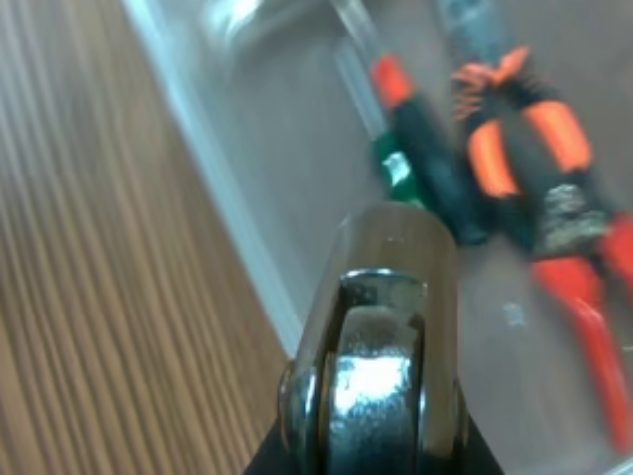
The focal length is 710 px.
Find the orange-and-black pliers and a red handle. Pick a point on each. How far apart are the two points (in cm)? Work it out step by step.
Orange-and-black pliers: at (586, 239), depth ≈ 32.0 cm
Red handle: at (566, 276), depth ≈ 32.2 cm
Offset across the image ≈ 1.9 cm
Depth offset = 32.2 − 32.0 = 0.2 cm
Distance = √(offset across the image² + depth offset²) = √(1.9² + 0.2²) = 1.9 cm
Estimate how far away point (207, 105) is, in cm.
34.3
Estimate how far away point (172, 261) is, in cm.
33.1
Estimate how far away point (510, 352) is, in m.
0.330
